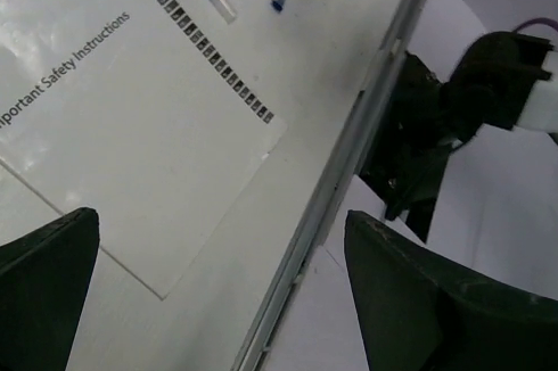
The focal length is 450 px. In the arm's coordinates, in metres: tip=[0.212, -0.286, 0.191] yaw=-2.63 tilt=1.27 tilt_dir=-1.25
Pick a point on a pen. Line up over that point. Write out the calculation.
Pen: pixel (224, 8)
Spot straight below the gripper: (81, 269)
Gap right in the picture ≈ 0.101 m
Gap up in the picture ≈ 0.245 m
Picture right, in the arm's axes = (cos(yaw), sin(yaw)) = (cos(-2.63), sin(-2.63)) = (-0.872, -0.490)
Picture up, in the arm's axes = (-sin(yaw), cos(yaw)) = (0.490, -0.872)
Move = gap right × picture right + gap up × picture up = 0.101 × (-0.872, -0.490) + 0.245 × (0.490, -0.872) = (0.032, -0.263) m
Goal = tip + move = (0.212, -0.286) + (0.032, -0.263) = (0.244, -0.549) m
Distance to move = √(0.032² + (-0.263)²) = 0.265 m
Already lined up (within 0.02 m)? 0.265 ≥ 0.02, so no
